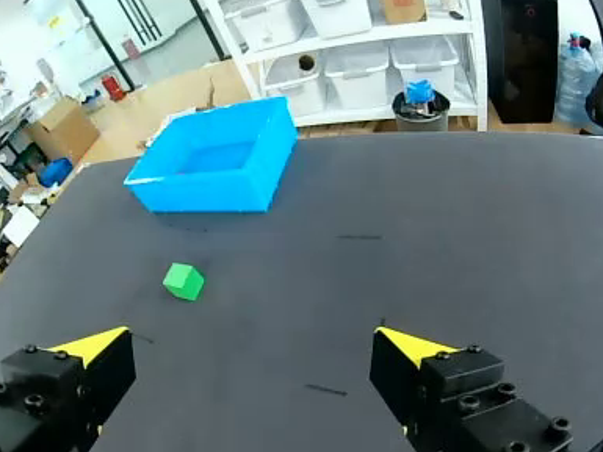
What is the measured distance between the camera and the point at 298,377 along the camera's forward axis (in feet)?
0.876

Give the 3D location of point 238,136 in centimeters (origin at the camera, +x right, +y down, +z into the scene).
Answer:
(-10.2, -14.8, 52.8)

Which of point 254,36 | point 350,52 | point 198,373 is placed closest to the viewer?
point 198,373

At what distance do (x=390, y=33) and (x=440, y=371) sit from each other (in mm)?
1391

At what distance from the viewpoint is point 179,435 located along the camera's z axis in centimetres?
25.2

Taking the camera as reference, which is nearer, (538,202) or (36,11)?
(538,202)

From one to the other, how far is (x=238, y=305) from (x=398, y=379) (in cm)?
25.7

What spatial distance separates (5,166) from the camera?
2.579 meters

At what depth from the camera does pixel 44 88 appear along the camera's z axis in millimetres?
3010

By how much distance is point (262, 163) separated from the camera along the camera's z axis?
0.395 meters

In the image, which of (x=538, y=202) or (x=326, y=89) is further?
(x=326, y=89)

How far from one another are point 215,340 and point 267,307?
0.063 metres

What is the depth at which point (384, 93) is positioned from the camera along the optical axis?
1420 mm

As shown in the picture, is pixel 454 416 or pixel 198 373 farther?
pixel 198 373

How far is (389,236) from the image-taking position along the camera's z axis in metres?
0.336

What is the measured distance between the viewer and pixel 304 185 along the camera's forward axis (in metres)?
0.427

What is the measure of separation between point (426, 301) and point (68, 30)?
5011 millimetres

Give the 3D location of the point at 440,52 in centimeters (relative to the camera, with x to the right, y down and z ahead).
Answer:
(67.9, -80.7, 131.2)

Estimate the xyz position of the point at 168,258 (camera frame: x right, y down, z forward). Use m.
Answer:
(-0.176, 0.045, 0.415)

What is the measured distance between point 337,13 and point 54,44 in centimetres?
452.7

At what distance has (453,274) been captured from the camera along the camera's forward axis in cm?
28.4

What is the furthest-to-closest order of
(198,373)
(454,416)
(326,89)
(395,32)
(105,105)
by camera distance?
(105,105) > (326,89) > (395,32) > (198,373) > (454,416)

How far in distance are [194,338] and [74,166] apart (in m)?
3.363
